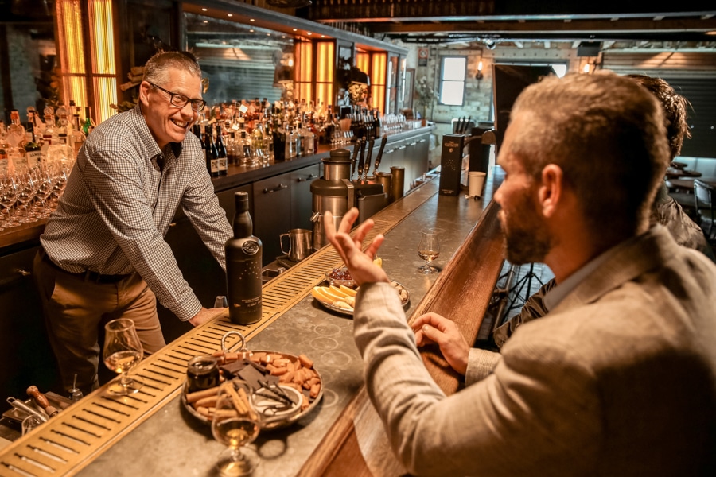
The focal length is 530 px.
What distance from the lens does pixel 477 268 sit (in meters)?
2.38

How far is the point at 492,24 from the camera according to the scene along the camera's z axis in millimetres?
7734

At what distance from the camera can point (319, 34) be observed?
256 inches

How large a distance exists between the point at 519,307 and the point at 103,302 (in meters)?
3.58

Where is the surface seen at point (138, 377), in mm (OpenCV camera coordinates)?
(-554, 350, 1331)

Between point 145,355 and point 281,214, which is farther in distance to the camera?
point 281,214

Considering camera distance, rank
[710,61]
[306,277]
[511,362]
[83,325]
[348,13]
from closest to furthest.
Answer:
[511,362], [306,277], [83,325], [348,13], [710,61]

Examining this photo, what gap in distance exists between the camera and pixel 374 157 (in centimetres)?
698

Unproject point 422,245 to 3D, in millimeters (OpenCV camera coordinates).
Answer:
(257, 27, 2098)

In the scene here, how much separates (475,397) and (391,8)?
6.05m

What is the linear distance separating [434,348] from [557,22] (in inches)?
292

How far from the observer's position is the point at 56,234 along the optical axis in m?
2.31

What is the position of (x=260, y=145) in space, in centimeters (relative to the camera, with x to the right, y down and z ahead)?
(-89, -85, 482)

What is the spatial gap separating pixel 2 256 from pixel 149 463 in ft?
6.06

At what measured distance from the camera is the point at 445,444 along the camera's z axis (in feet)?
2.93

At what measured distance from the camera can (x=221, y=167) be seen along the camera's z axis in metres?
3.85

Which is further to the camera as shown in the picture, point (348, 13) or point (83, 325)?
point (348, 13)

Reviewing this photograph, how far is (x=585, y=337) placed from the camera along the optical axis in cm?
79

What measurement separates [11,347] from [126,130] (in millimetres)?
1245

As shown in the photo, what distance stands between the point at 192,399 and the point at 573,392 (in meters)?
0.79

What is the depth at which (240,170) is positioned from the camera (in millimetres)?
4152

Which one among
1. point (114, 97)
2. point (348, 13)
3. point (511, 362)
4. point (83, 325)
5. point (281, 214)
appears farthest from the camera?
point (348, 13)
